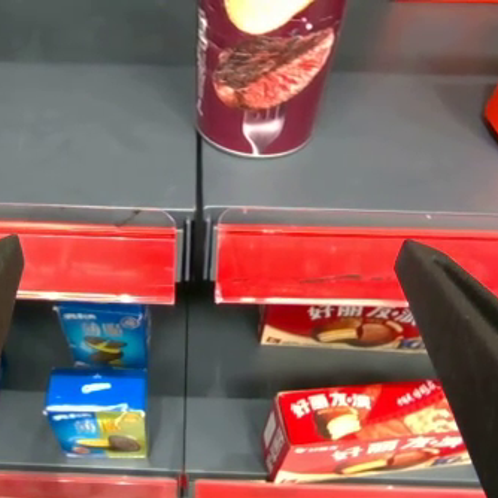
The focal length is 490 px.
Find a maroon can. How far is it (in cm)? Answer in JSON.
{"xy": [267, 75], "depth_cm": 22.0}
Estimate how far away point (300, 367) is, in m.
0.601
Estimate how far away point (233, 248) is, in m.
0.239
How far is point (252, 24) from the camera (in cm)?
20.4
